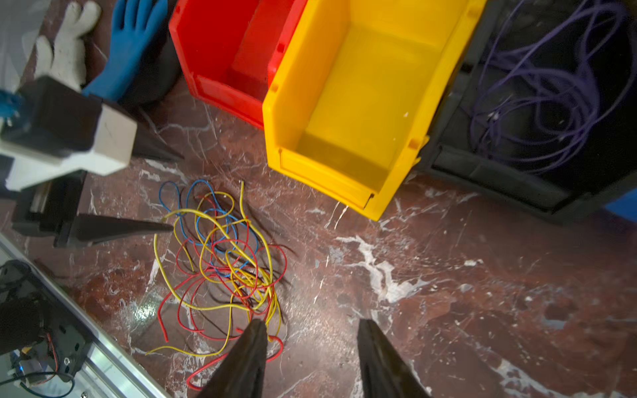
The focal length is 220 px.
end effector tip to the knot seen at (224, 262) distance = 8.1 inches
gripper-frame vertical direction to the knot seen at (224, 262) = down
